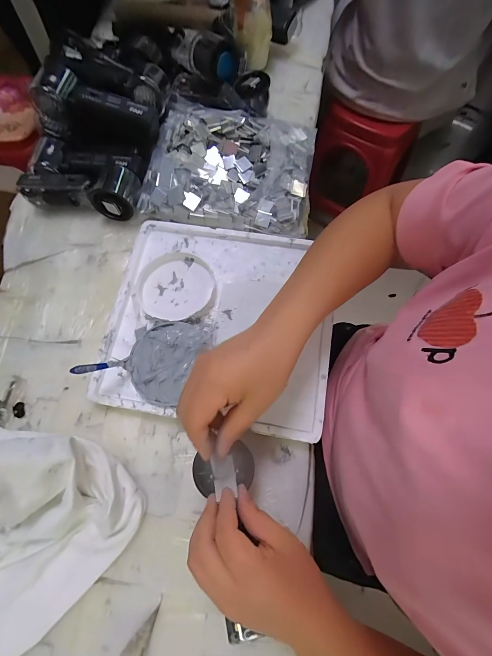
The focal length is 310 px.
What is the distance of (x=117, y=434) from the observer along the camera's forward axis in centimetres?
35.9

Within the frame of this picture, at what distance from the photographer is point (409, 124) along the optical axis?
2.874ft

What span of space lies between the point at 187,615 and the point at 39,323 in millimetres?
380

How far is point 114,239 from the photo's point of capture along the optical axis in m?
0.45

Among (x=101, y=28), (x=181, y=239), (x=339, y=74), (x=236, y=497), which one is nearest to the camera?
(x=236, y=497)

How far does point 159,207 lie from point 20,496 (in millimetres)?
363

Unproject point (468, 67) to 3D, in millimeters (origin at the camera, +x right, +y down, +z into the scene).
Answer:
(570, -665, 791)

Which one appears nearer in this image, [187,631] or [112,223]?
[187,631]

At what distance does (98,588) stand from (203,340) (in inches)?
10.42

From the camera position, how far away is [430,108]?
857 millimetres

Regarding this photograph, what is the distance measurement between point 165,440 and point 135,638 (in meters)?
0.17

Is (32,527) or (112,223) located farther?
(112,223)

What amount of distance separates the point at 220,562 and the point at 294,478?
0.13 m

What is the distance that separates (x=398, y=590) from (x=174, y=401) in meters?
0.26

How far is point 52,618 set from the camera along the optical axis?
0.960 ft

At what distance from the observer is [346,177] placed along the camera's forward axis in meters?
1.19

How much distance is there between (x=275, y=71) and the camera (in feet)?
1.72

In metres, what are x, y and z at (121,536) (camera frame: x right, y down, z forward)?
(-0.126, 0.211, 0.313)

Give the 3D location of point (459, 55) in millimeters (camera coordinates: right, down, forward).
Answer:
(517, -661, 751)

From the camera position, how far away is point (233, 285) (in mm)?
407

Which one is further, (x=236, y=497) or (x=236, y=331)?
(x=236, y=331)

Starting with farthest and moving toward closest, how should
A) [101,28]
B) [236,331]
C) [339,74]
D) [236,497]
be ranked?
[339,74]
[101,28]
[236,331]
[236,497]

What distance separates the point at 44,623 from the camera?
0.29 m
